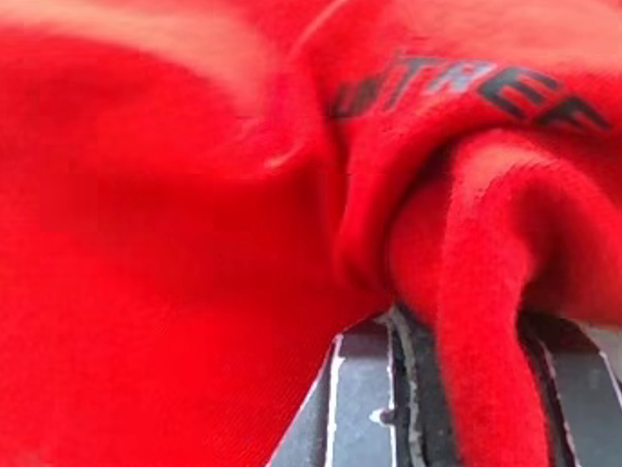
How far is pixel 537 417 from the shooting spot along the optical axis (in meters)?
0.061

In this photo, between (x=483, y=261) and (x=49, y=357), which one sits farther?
(x=49, y=357)

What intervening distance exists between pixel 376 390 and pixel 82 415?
0.047 meters

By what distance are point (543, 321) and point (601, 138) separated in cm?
2.1

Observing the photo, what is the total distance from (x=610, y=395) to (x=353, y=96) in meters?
0.052

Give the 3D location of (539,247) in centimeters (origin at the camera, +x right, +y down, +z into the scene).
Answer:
(2.3, 0.1, 7.0)

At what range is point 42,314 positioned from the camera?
0.344 feet

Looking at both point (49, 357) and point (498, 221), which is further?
point (49, 357)

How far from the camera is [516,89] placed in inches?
2.88

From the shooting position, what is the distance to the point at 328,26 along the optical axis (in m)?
0.112

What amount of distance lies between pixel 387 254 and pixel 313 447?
0.026 metres

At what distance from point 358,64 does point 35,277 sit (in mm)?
56

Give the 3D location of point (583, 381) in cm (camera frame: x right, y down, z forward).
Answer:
(2.6, 1.4, 6.5)

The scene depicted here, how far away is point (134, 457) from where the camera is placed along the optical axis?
3.55 inches

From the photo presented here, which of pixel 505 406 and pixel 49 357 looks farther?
pixel 49 357

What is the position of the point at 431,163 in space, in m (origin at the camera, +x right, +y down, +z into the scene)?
(0.013, -0.008, 0.078)

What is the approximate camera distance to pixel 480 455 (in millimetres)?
59

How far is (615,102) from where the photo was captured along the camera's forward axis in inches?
2.81

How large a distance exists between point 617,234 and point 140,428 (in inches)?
2.49

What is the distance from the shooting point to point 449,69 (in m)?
0.081

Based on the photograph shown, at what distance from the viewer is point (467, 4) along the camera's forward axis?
0.099 m
